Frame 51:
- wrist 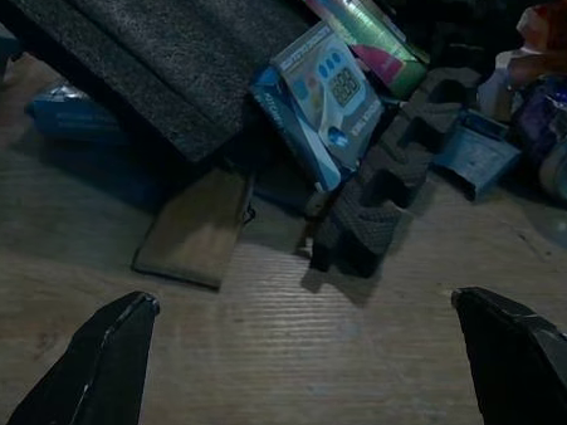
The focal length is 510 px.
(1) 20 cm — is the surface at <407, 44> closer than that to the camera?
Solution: no
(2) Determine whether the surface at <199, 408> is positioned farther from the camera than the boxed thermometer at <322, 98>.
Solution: no
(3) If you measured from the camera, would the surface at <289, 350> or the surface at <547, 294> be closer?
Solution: surface at <289, 350>
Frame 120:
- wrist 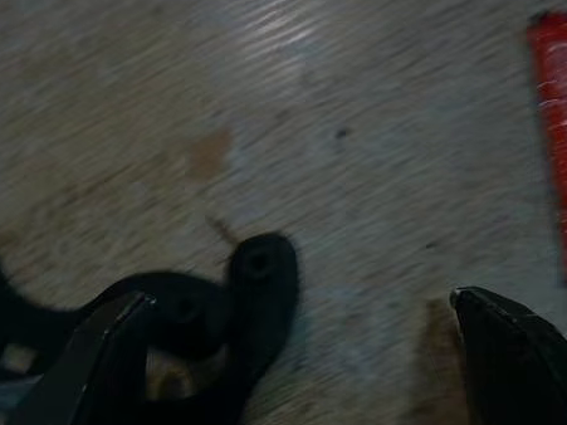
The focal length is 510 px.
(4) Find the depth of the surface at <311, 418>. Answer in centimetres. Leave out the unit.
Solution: 10.8
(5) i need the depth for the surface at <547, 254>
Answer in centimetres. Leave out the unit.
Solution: 11.6
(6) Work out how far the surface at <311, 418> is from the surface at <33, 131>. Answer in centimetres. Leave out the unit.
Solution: 11.2
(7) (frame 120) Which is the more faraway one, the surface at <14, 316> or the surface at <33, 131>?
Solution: surface at <33, 131>
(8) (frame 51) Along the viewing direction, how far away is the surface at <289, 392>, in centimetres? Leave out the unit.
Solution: 19.4
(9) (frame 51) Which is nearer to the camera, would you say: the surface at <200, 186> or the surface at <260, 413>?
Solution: surface at <260, 413>
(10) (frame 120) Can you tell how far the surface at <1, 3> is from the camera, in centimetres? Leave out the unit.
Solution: 17.0
